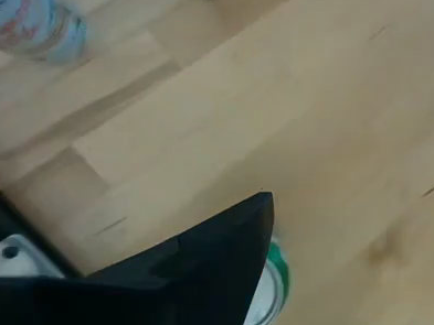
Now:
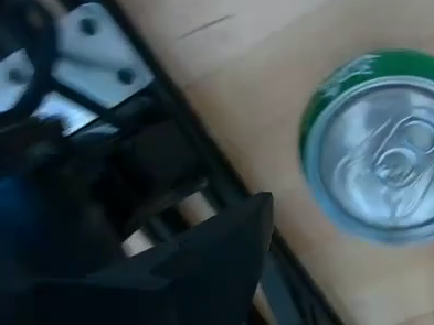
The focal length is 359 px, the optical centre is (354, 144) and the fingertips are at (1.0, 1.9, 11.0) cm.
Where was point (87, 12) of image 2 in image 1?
[9, 242]
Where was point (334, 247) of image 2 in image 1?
out of view
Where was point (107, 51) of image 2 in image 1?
[18, 267]
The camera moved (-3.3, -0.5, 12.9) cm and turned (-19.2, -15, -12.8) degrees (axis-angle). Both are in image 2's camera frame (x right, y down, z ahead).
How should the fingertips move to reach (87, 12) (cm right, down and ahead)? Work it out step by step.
Match in image 1: (9, 242)
Lens distortion: small
Without the rotation = (9, 242) rotated by (19.2, 15, 12.8) degrees = (158, 58)
Shift in x = 158 - 87 = 71 px
Pixels from centre = 158 - 354 = -196 px
Depth = (focal length × move right - pixels from centre × move ahead) / shift = (359 × (-3.3) - (-196) × 12.9) / 71 = (-1184.7 - (-2528.4)) / 71 = 1343.7 / 71 = 18.9 cm
Right of the camera ≈ -14.2 cm
Down from the camera ≈ -7.1 cm
From the fingertips = (right, down, depth) - fingertips = (-14.2, -7.1, 18.9) - (1.0, 1.9, 11.0) = (-15.2, -9.0, 7.9) cm
Would the fingertips close on that exact spot? no
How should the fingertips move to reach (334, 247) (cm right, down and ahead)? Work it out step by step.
Match in image 1: out of view, so can't triangulate
Depth by eye ≈ 27.0 cm
Right of the camera = (x - centre x) × depth / focal length = (334 - 354) × 27.0 / 359 = -1.5 cm
Down from the camera = (y - centre y) × depth / focal length = (247 - 144) × 27.0 / 359 = 7.7 cm
From the fingertips = (right, down, depth) - fingertips = (-1.5, 7.7, 27.0) - (1.0, 1.9, 11.0) = (-2.5, 5.8, 16.0) cm
Would the fingertips close on that exact spot? no
